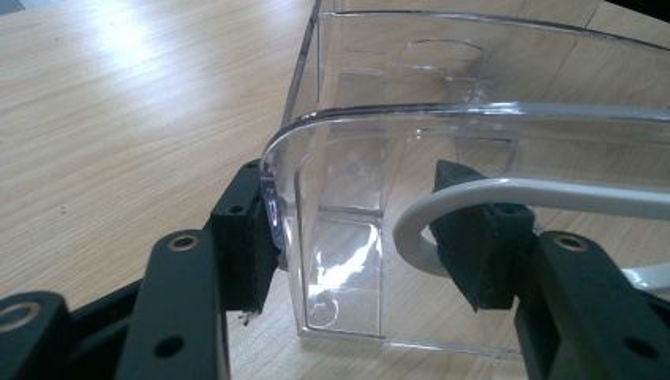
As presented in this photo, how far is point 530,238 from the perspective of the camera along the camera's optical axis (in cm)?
7.7

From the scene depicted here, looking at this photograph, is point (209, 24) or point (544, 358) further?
point (209, 24)

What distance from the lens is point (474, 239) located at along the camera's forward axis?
3.30 inches

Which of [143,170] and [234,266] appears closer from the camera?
[234,266]

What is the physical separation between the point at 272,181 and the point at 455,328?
0.14 m

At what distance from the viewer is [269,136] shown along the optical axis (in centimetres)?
25.9

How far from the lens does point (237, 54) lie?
0.33m

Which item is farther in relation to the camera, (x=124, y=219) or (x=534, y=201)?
(x=124, y=219)

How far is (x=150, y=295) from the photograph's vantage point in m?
0.06

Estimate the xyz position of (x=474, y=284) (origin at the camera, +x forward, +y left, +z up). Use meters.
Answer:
(0.084, -0.034, -0.023)

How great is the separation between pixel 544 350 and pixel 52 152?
0.30 m

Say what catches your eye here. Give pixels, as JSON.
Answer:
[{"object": "white cable", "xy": [555, 193]}]

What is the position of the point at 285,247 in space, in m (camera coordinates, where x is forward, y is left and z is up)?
(0.096, 0.014, -0.016)

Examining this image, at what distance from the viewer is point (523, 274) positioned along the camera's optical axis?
0.08 meters

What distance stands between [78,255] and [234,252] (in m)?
0.17

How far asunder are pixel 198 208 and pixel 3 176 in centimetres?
13.3

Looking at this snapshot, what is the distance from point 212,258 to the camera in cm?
7.0

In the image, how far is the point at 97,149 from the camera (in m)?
0.24
